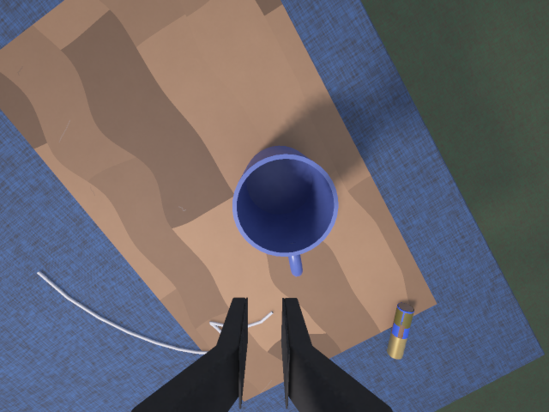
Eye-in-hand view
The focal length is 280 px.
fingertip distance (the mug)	0.18 meters.
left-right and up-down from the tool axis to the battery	0.15 meters right; 0.14 meters down.
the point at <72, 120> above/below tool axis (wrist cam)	0.09 meters up.
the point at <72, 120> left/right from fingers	0.19 meters left.
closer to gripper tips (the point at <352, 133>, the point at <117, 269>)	The point at <352, 133>.
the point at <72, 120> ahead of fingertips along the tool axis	0.18 meters.
